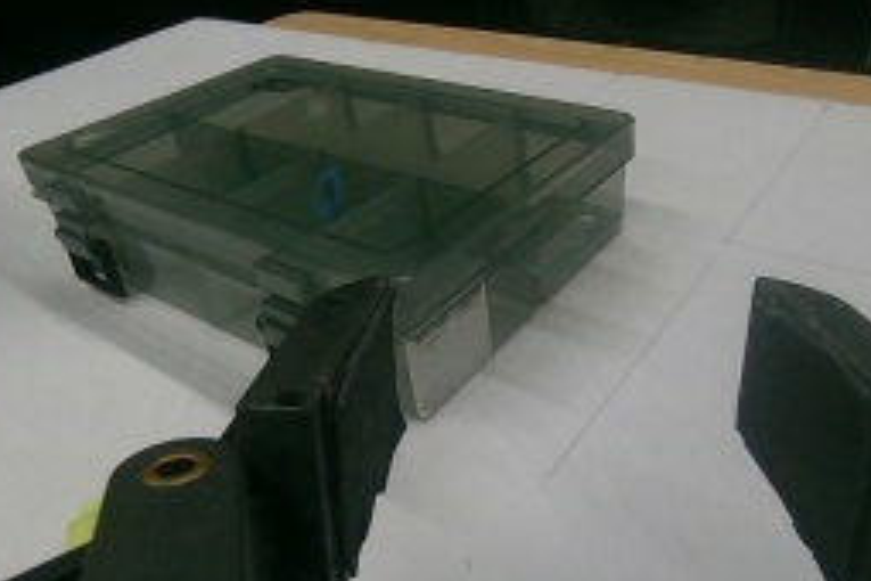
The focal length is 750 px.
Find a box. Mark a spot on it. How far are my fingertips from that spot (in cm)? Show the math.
Where the fingertips would meet: pixel (569, 360), depth ≈ 11.2 cm
Box: pixel (309, 176), depth ≈ 27.7 cm
Ahead = object depth − fingertip depth = 27.7 − 11.2 = 16.5 cm
Right of the fingertips ≈ -8.4 cm
Down from the fingertips ≈ -5.9 cm
Distance = √(ahead² + right² + down²) = √(16.5² + (-8.4)² + (-5.9)²) = 19.4 cm
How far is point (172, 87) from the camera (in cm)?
48.5
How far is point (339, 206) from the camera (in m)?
0.29
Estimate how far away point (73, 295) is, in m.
0.29
